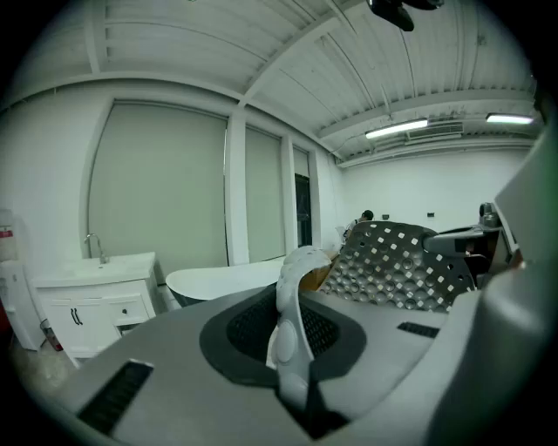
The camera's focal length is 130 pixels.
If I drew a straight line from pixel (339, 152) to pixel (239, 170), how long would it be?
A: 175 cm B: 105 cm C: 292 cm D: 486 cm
C: 292 cm
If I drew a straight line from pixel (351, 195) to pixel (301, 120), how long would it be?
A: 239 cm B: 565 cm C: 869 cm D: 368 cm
A: 239 cm
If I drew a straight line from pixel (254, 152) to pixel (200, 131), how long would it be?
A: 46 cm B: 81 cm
B: 81 cm
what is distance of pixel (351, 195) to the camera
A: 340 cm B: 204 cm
A: 340 cm
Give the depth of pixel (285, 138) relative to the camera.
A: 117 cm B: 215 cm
B: 215 cm
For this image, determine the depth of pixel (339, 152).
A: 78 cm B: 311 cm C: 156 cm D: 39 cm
B: 311 cm
